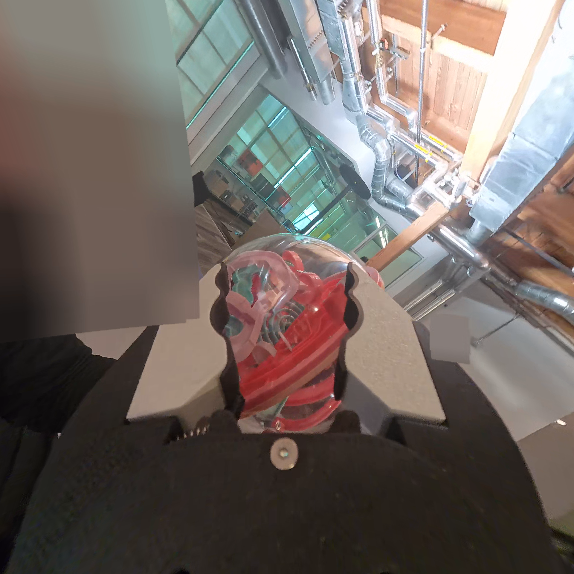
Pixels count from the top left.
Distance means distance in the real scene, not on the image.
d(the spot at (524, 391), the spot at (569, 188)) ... 3.02 metres
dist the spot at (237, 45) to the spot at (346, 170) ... 4.31 metres
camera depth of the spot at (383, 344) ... 0.08 metres
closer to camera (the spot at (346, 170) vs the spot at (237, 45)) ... The spot at (346, 170)
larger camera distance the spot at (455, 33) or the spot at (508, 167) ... The spot at (455, 33)
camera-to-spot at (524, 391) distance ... 3.71 metres
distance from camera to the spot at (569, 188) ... 2.41 metres
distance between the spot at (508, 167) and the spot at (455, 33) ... 1.29 metres
